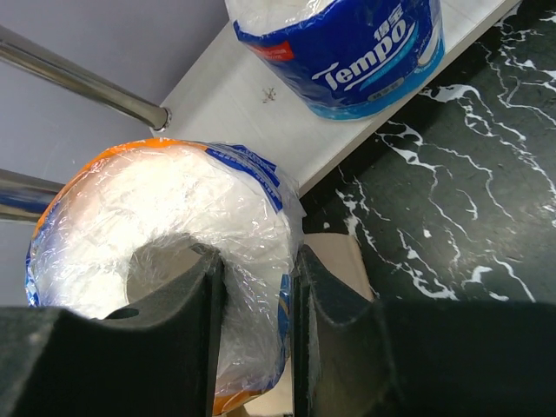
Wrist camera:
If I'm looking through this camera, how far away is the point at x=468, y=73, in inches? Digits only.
11.1
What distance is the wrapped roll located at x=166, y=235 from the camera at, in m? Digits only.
0.125
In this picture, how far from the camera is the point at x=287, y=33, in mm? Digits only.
167
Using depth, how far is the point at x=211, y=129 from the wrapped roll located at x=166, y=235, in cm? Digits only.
23.2
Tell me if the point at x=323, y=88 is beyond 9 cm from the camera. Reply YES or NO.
YES
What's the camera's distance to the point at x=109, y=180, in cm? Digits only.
12.7
